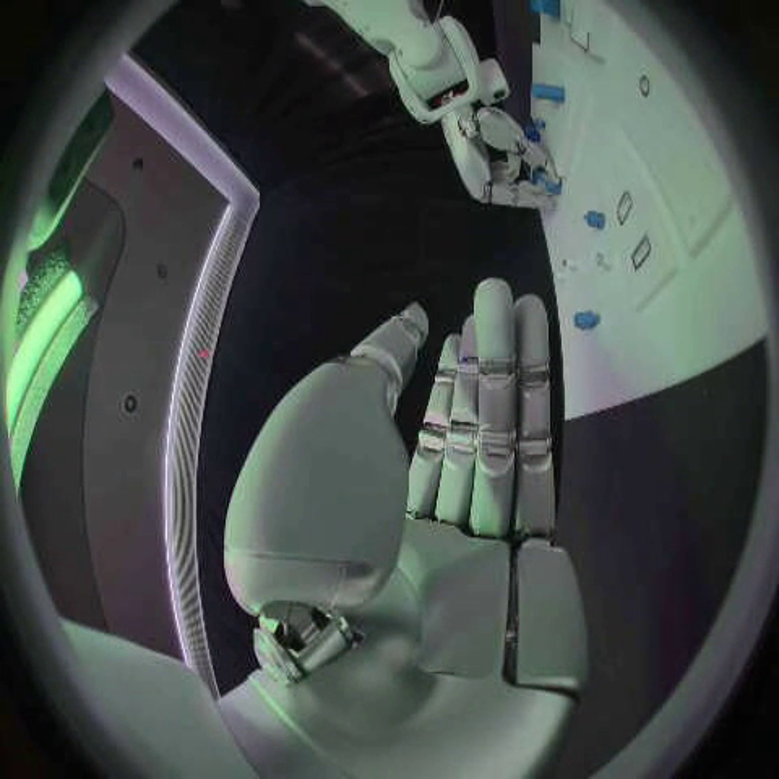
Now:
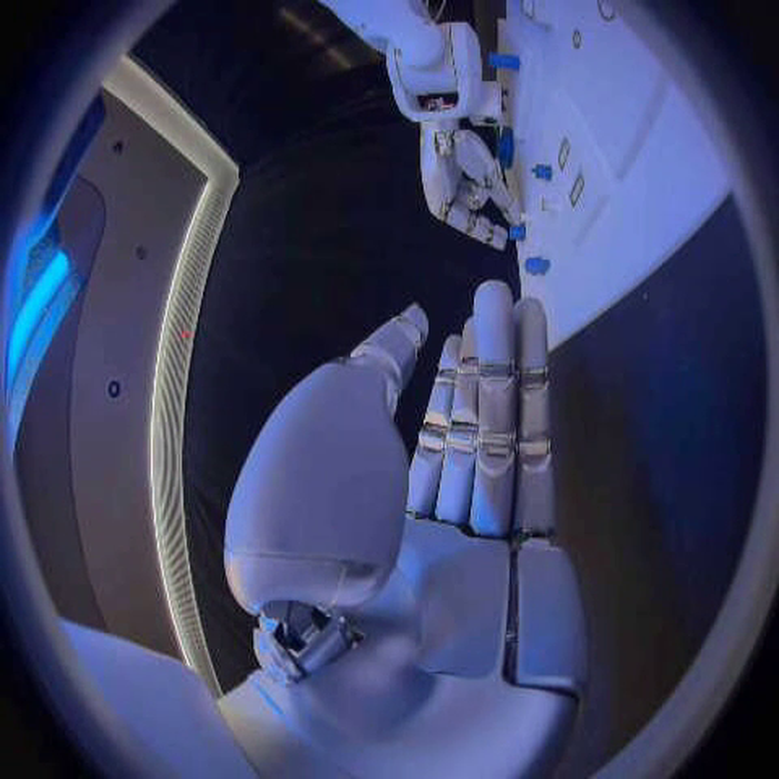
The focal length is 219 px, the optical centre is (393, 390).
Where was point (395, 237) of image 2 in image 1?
[421, 269]
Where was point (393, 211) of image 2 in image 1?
[418, 241]
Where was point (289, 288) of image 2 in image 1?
[311, 316]
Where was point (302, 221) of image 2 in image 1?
[325, 248]
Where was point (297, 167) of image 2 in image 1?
[319, 193]
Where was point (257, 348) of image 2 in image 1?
[277, 376]
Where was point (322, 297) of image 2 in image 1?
[345, 329]
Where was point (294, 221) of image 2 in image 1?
[316, 248]
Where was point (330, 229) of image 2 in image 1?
[353, 258]
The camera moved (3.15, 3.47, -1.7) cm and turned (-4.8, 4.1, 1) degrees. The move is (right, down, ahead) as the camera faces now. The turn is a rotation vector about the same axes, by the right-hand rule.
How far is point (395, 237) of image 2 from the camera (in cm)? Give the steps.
Match in image 1: (421, 269)
Lens distortion: too large to triangulate
Depth by eye ≈ 65.4 cm
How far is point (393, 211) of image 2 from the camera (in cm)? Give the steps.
Match in image 1: (418, 241)
Lens distortion: too large to triangulate
Depth by eye ≈ 66.8 cm
